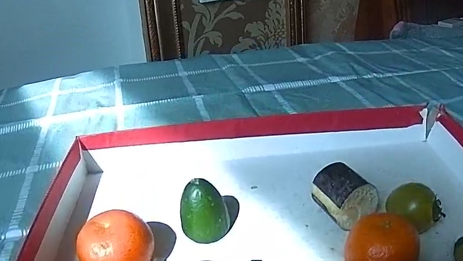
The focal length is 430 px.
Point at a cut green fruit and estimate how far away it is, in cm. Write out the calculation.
Location: (203, 209)
Opposite edges: (205, 180), (205, 243)
Size in pixels = 243 - 180 = 63 px
Real size ≈ 3.9 cm
Distance from the camera = focal length * real size / size in pixels = 430 * 3.9 / 63 = 26.6 cm
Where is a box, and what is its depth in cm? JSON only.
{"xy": [264, 160], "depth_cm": 34.8}
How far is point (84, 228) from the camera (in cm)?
23.9
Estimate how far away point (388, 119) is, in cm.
35.0
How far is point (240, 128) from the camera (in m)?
0.350
